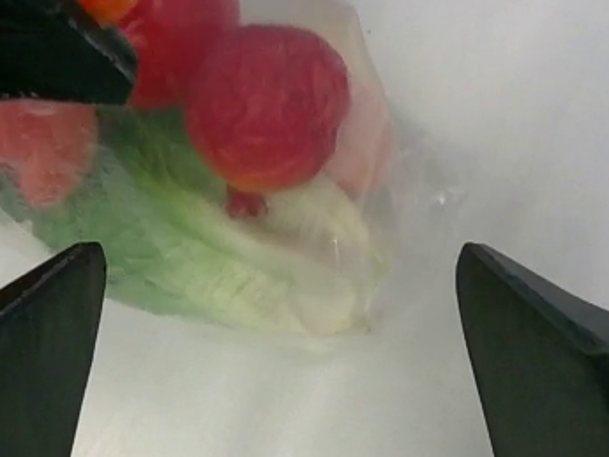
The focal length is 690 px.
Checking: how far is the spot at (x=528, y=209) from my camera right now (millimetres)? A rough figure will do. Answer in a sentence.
The camera is 405 mm from the spot at (x=528, y=209).
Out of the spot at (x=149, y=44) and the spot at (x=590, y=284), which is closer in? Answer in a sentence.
The spot at (x=149, y=44) is nearer the lens.
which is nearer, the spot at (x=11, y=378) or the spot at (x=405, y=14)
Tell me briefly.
The spot at (x=11, y=378), I think.
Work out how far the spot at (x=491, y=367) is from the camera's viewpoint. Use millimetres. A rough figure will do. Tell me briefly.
About 132 mm.
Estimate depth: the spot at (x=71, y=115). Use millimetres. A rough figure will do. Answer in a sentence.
The spot at (x=71, y=115) sits about 255 mm away.
